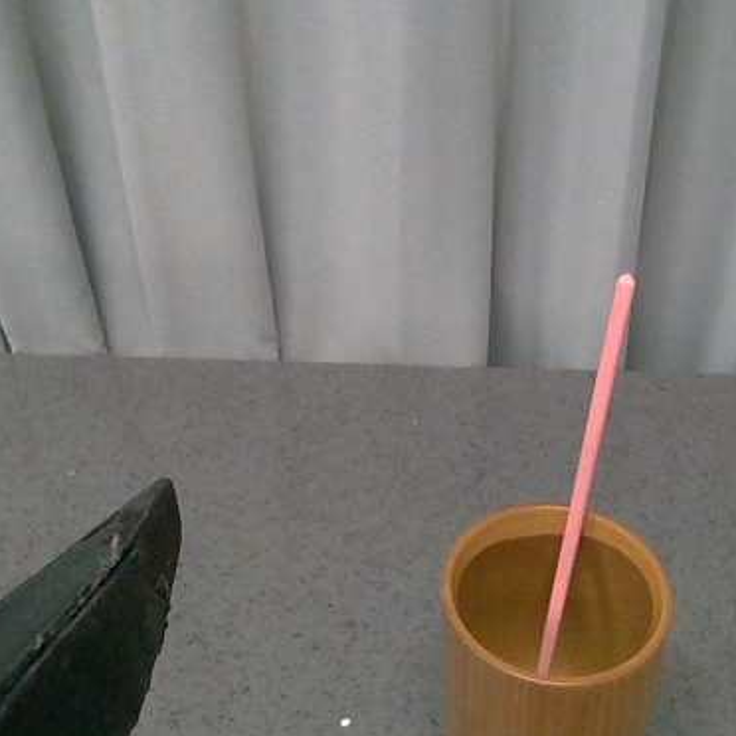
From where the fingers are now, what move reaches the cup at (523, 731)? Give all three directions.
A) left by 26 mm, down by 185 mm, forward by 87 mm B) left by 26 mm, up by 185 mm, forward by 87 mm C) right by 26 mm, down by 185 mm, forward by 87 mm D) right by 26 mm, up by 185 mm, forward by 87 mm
C
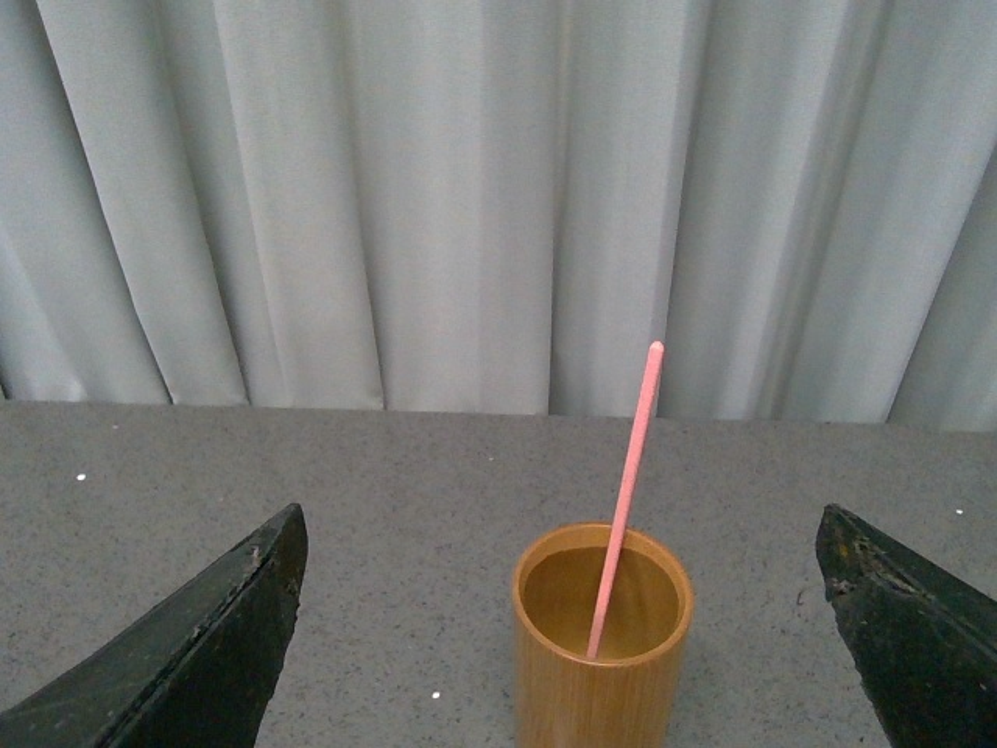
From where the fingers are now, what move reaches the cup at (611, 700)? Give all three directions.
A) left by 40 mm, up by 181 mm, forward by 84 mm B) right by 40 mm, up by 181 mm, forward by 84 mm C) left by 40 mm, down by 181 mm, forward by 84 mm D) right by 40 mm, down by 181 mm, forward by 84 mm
D
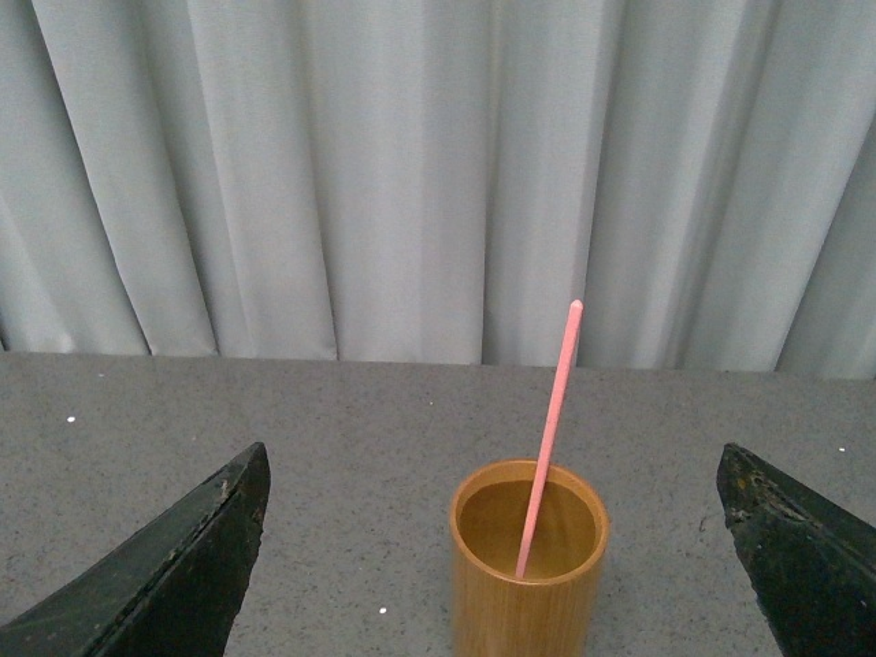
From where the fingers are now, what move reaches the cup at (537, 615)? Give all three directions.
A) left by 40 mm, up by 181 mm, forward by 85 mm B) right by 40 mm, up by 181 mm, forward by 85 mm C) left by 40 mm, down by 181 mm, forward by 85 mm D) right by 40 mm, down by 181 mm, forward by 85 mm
D
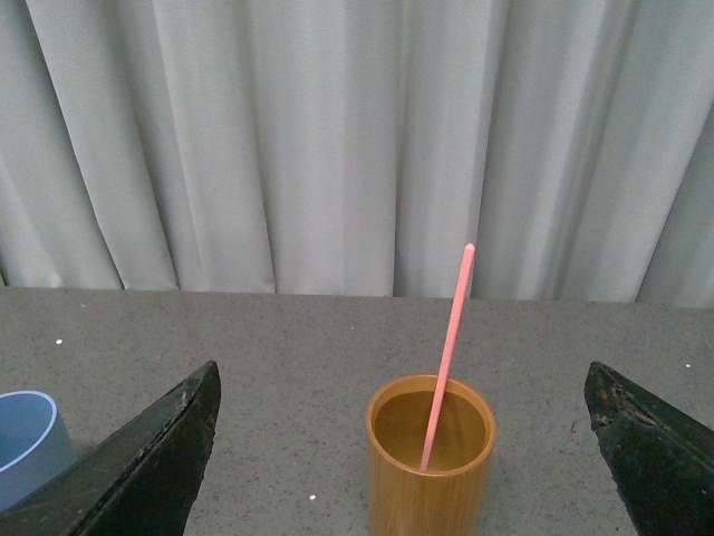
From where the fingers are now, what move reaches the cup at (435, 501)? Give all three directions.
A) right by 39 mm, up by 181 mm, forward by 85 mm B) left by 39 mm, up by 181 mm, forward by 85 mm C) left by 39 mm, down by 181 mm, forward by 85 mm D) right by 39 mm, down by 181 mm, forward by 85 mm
D
